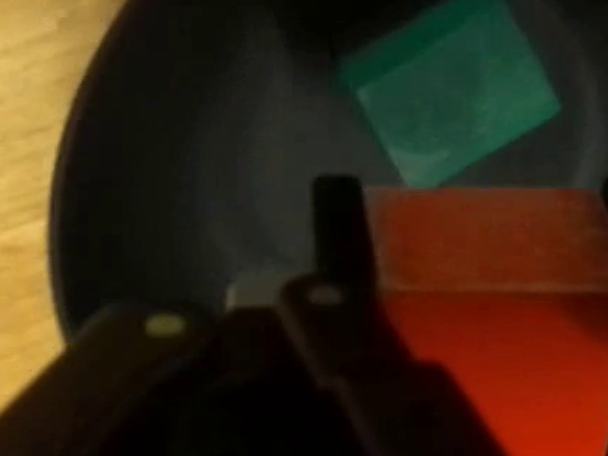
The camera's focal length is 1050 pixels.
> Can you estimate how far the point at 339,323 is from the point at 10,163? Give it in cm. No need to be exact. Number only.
16
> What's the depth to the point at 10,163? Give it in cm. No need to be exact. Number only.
26
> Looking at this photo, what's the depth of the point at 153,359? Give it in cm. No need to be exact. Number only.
11
